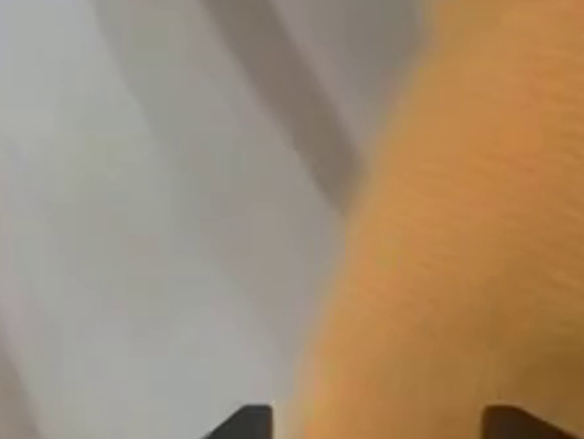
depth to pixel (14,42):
25.3 centimeters
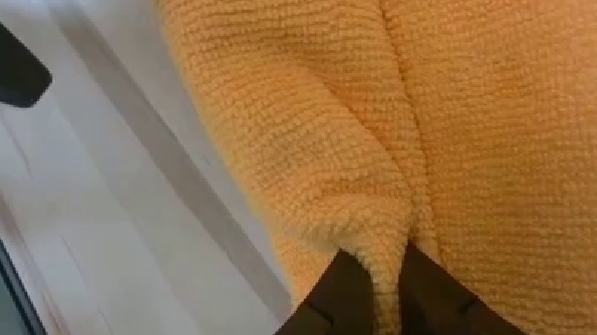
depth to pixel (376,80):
11.0 centimeters
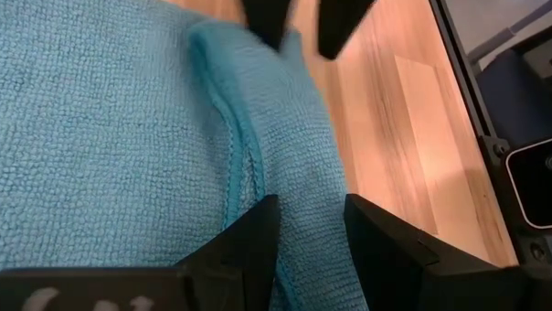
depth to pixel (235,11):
14.0 centimeters
